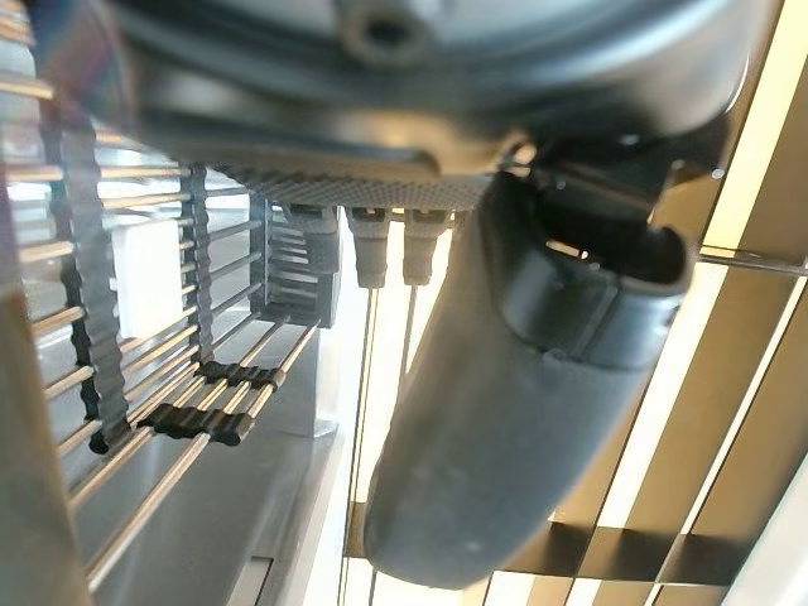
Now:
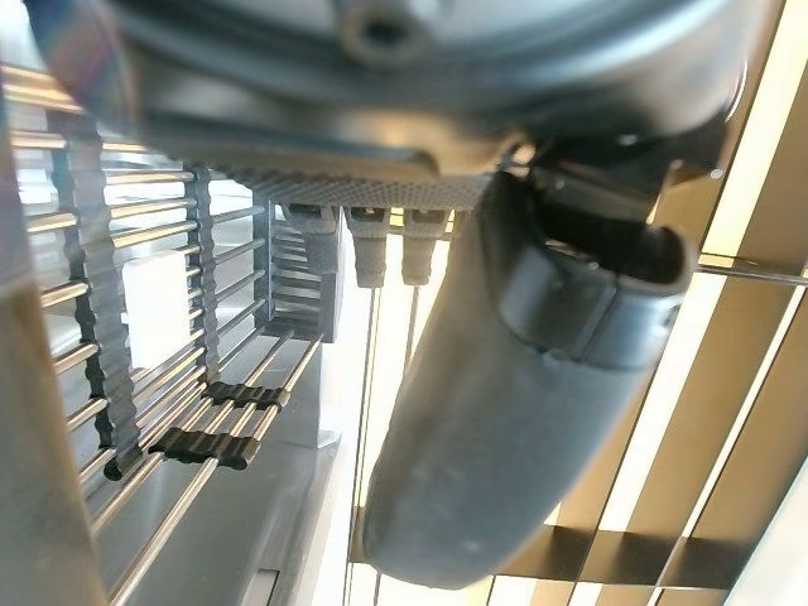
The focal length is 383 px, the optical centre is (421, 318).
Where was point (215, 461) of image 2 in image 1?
[206, 436]
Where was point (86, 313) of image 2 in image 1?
[72, 275]
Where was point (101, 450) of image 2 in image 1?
[87, 421]
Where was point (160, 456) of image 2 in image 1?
[149, 430]
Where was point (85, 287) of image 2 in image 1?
[71, 246]
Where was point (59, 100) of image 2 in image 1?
hidden
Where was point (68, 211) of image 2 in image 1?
[54, 163]
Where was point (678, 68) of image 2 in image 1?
on the gripper
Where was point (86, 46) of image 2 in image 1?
on the gripper
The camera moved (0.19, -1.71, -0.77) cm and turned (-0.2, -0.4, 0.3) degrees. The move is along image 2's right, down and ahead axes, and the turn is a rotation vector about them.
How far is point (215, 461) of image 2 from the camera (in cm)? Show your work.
Match in image 1: (206, 436)
Lens distortion: small
With the camera's turn undone = (206, 436) rotated by (0.2, 0.4, -0.3) degrees = (210, 435)
Parallax in y = 435 - 461 = -26 px
Pixels from centre = 435 - 318 = 117 px
Depth = (focal length * move down - pixels from centre * move ahead) / parallax = (383 * (-1.71) - 117 * (-0.77)) / (-26) = (-654.93 - (-90.09)) / (-26) = -564.84 / (-26) = 21.7 cm
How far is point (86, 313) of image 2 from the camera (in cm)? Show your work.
Match in image 1: (72, 275)
Lens distortion: small
With the camera's turn undone = (72, 275) rotated by (0.2, 0.4, -0.3) degrees = (77, 276)
Parallax in y = 276 - 313 = -37 px
Pixels from centre = 276 - 318 = -42 px
Depth = (focal length * move down - pixels from centre * move ahead) / parallax = (383 * (-1.71) - (-42) * (-0.77)) / (-37) = (-654.93 - 32.34) / (-37) = -687.27 / (-37) = 18.6 cm
